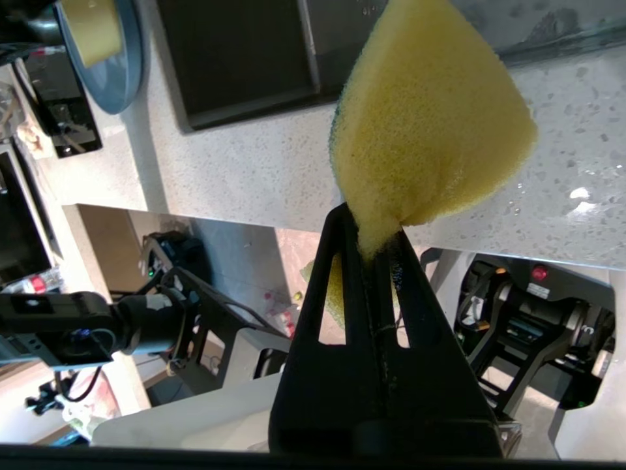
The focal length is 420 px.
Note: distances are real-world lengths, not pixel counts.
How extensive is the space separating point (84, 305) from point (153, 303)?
3.90 inches

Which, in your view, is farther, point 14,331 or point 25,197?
point 25,197

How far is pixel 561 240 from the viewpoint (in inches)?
8.49

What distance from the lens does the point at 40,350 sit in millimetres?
498

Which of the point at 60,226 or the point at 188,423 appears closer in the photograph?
the point at 188,423

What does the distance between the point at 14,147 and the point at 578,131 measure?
4.675 feet

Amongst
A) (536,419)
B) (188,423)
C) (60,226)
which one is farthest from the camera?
(60,226)

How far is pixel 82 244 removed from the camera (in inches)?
46.54

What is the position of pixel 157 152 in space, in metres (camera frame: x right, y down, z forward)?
(-0.202, -0.106, 0.549)

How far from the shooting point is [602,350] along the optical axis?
883 mm

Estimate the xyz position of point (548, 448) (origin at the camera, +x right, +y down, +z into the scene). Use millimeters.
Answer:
(588, 536, 1031)

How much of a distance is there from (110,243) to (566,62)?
3.54 meters

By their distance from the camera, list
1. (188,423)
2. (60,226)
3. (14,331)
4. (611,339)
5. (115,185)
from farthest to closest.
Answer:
(60,226) → (611,339) → (115,185) → (14,331) → (188,423)

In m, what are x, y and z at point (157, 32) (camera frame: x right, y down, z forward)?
(-0.172, -0.223, 0.468)

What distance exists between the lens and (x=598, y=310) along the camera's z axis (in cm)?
92.9

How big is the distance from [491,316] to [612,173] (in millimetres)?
878

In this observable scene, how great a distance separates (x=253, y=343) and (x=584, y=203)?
1.406 ft

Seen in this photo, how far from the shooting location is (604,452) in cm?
86.5

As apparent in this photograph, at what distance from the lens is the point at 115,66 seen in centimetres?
51.3

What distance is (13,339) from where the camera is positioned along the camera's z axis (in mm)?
473

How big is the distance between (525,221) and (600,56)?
8.5 cm

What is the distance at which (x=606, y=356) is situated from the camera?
0.86 metres

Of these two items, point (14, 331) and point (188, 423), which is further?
point (14, 331)
